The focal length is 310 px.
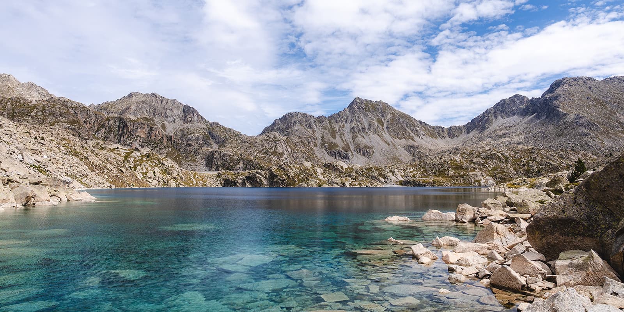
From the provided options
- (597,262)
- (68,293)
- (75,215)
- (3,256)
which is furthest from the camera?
(75,215)

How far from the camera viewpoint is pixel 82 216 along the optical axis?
66938mm

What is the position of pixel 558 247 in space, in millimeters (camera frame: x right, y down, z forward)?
(19438, 7237, 24203)

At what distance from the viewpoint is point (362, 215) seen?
76.4 m

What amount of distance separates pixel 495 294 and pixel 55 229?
61.7m

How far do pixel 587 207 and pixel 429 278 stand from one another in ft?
42.1

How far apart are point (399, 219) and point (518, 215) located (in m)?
21.5

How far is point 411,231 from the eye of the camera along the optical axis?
50.6 m

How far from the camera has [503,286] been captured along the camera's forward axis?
21672mm

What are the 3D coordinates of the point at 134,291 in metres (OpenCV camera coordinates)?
(-13.24, 10.09, 22.94)

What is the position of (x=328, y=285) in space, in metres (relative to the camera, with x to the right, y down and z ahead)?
(1.30, 10.14, 24.08)

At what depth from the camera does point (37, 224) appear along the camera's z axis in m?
54.0

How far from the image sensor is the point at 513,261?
24141 mm

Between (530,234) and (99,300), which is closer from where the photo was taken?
(99,300)

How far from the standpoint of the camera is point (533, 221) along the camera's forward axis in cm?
2617

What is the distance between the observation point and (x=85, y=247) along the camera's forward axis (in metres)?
37.5

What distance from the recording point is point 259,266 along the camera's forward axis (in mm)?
30109

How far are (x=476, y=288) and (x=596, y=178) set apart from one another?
1263 centimetres

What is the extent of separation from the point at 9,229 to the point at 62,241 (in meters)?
17.1

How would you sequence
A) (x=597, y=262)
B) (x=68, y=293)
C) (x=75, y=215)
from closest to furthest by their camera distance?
(x=597, y=262)
(x=68, y=293)
(x=75, y=215)

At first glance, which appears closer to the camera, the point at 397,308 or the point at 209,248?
the point at 397,308

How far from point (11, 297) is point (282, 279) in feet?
61.2

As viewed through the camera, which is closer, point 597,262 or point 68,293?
point 597,262
